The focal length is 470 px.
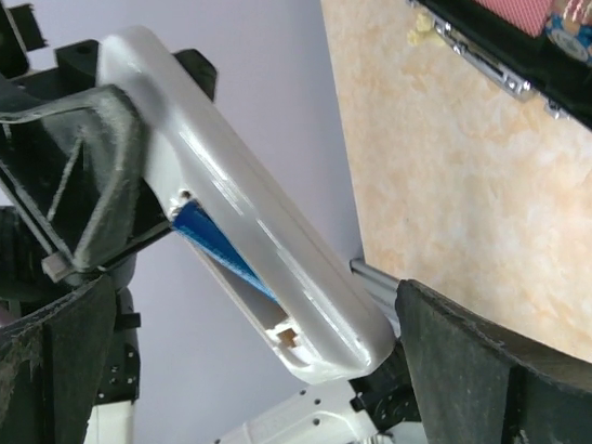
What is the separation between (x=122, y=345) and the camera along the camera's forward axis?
11.37 inches

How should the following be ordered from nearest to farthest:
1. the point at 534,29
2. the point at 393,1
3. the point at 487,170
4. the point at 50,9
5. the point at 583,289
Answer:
1. the point at 534,29
2. the point at 583,289
3. the point at 487,170
4. the point at 393,1
5. the point at 50,9

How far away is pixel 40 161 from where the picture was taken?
7.36 inches

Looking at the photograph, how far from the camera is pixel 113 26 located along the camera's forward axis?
2.092ft

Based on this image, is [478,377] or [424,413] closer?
[478,377]

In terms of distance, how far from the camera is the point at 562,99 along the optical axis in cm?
30.2

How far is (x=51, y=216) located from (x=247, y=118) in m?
0.56

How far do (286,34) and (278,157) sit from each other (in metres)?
0.19

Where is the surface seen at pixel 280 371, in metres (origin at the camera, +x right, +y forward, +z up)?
(-0.027, 0.792, -0.254)

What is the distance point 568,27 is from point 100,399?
377 millimetres

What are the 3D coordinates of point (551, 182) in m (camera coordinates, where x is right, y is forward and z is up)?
(0.200, 0.378, 0.031)

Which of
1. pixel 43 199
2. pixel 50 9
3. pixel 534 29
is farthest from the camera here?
pixel 50 9

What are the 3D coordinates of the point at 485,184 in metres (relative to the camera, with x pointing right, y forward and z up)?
(0.177, 0.450, 0.035)

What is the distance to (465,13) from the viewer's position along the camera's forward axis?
372mm

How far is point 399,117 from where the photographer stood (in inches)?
22.01

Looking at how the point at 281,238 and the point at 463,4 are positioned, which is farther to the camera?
the point at 463,4

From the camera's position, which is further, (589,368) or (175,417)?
(175,417)

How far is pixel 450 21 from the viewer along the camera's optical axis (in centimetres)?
37.9

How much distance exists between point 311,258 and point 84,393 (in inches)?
2.79

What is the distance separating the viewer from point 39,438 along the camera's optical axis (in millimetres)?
95

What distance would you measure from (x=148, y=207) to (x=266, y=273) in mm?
80

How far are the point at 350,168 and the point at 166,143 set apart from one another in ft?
1.96

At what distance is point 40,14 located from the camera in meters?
0.60
